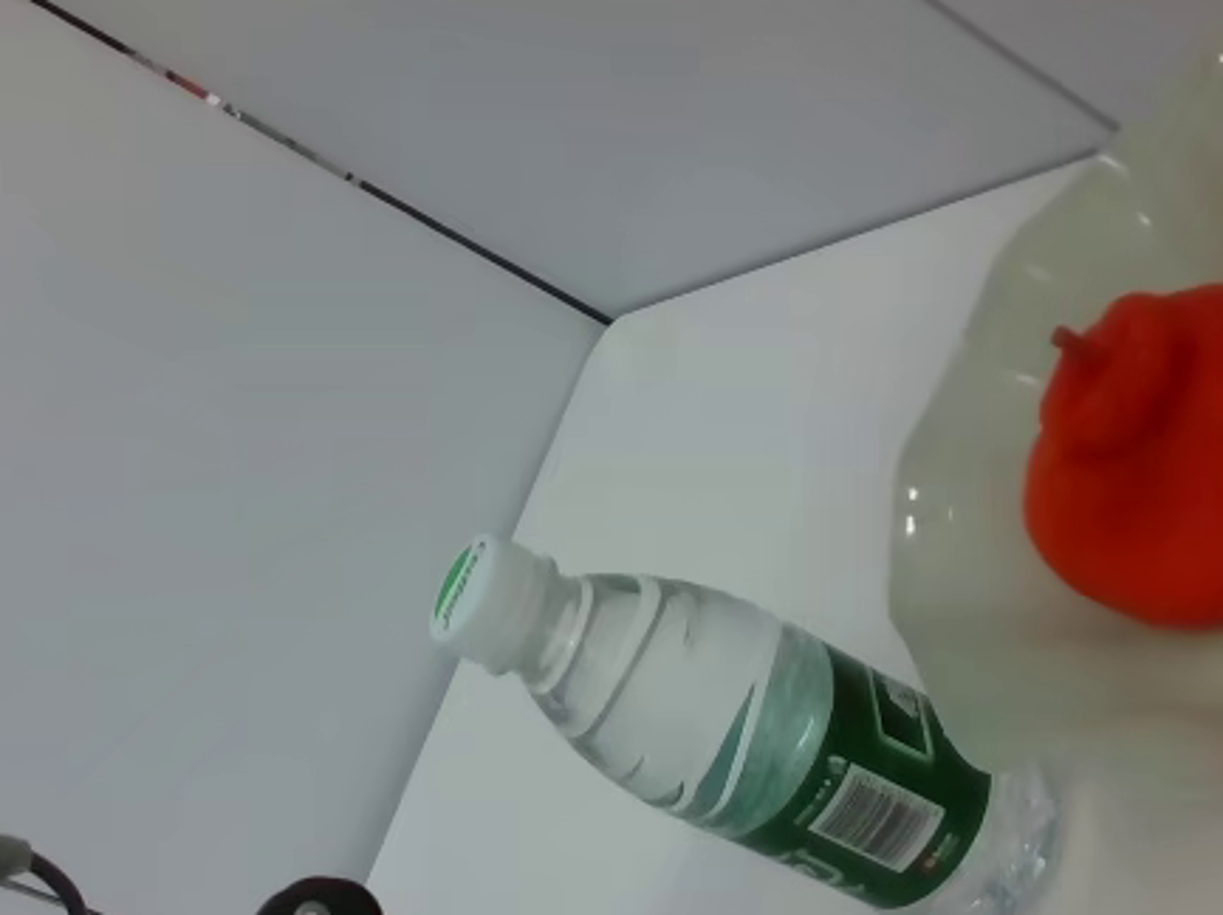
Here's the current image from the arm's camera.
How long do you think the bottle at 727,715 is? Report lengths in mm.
182
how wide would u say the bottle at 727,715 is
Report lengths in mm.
57
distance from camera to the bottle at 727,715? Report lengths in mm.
430
